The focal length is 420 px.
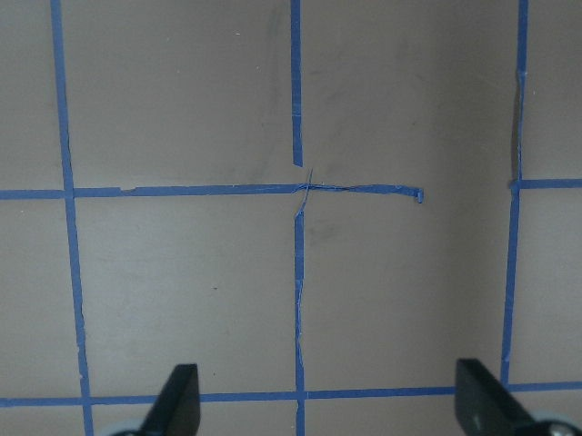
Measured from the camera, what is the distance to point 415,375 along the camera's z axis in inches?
19.29

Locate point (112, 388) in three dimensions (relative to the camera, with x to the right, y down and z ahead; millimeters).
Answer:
(-206, 194, 484)

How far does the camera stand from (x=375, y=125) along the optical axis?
447 mm

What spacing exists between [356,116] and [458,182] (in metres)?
0.132

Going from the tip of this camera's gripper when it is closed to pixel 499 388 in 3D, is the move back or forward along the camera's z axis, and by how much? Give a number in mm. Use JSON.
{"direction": "back", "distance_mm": 38}

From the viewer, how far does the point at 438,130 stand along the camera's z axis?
44.9 cm

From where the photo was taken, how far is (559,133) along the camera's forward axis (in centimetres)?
45.2

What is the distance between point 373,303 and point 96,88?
0.375 meters

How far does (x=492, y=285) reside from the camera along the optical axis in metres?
0.476

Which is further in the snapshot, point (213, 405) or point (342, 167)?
point (213, 405)

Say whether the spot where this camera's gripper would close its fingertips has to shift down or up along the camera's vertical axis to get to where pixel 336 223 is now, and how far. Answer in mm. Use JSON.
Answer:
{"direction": "up", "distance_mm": 53}

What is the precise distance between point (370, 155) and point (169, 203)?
22.2 cm

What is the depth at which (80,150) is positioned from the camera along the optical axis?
444 mm

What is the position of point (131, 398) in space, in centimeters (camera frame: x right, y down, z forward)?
(-18.5, 20.7, 48.6)

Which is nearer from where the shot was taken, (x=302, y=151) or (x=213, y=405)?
(x=302, y=151)

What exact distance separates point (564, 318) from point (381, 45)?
1.216 ft

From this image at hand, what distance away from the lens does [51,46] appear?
1.403 ft

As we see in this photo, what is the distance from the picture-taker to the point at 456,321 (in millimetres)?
481

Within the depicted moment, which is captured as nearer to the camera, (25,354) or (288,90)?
(288,90)

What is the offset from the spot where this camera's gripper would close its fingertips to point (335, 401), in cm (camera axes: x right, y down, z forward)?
(3.8, 15.4, 33.2)

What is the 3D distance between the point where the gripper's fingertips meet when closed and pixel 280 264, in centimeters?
30.8

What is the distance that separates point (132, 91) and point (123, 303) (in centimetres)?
23.0

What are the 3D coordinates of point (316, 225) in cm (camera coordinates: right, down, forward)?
(2.6, 0.7, 46.1)

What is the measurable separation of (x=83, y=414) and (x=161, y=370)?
4.25 inches

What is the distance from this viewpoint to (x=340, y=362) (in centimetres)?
48.6
